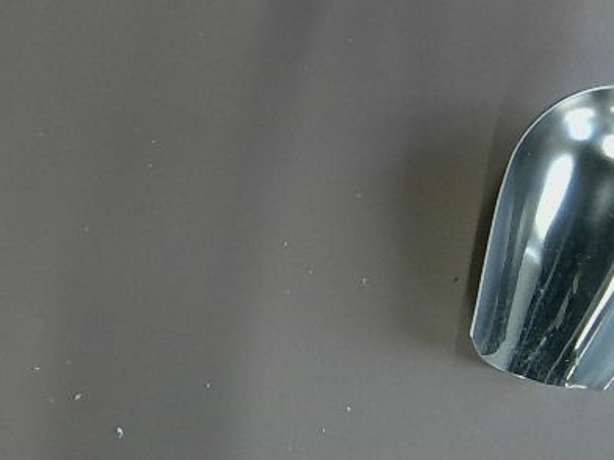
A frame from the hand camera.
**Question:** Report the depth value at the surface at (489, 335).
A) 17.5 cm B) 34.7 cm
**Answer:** B

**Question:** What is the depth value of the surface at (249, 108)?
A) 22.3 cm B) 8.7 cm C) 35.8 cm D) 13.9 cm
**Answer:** C

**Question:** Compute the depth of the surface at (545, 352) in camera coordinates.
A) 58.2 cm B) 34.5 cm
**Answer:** B

